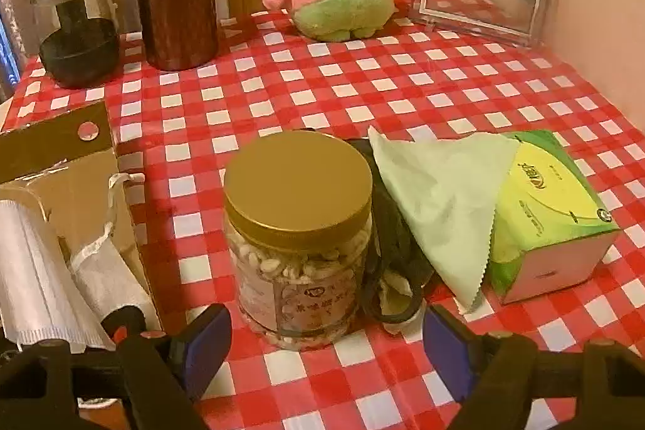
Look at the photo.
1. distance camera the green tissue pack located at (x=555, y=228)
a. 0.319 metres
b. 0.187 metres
a
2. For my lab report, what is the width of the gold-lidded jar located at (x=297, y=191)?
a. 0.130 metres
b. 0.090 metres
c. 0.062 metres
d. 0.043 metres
b
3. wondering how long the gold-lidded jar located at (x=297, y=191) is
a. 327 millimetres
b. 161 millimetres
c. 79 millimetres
b
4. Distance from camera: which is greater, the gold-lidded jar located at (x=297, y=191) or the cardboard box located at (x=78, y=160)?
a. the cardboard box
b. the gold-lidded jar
a
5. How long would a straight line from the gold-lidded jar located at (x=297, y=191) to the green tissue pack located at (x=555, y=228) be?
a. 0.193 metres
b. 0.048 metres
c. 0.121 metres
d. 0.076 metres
a
